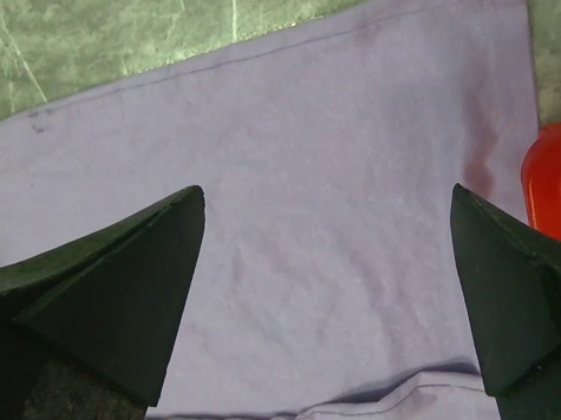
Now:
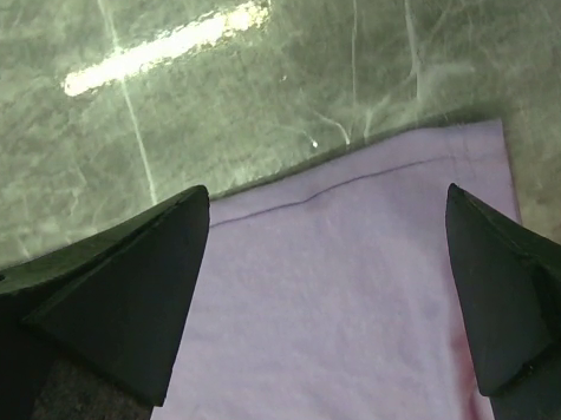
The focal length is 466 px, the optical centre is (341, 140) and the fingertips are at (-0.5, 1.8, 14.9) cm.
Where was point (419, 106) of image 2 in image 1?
out of view
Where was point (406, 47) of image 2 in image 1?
out of view
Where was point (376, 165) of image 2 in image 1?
[417, 3]
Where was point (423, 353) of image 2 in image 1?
[437, 195]
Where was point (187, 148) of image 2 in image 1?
out of view
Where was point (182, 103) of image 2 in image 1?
out of view
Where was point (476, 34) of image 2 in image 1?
out of view
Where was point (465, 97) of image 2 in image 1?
out of view
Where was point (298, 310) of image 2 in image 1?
[335, 142]
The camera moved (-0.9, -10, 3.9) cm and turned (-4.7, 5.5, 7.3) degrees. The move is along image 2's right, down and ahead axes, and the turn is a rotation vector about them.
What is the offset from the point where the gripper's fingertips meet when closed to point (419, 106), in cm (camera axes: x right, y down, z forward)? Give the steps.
Same point in image 1: out of view, so can't triangulate
Depth by eye: about 18.2 cm
Right of the camera = (x - centre x) * depth / focal length = (419 - 341) * 18.2 / 466 = 3.0 cm
Down from the camera = (y - centre y) * depth / focal length = (106 - 140) * 18.2 / 466 = -1.3 cm
Offset = (right, down, depth) - fingertips = (3.0, -1.3, 18.2) - (-0.5, 1.8, 14.9) = (3.5, -3.1, 3.3) cm
Between the fingers? no
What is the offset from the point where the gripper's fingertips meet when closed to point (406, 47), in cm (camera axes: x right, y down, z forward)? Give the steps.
Same point in image 1: out of view, so can't triangulate
Depth by eye: about 17.4 cm
Right of the camera = (x - centre x) * depth / focal length = (406 - 341) * 17.4 / 466 = 2.4 cm
Down from the camera = (y - centre y) * depth / focal length = (47 - 140) * 17.4 / 466 = -3.5 cm
Offset = (right, down, depth) - fingertips = (2.4, -3.5, 17.4) - (-0.5, 1.8, 14.9) = (2.9, -5.3, 2.5) cm
Between the fingers? no
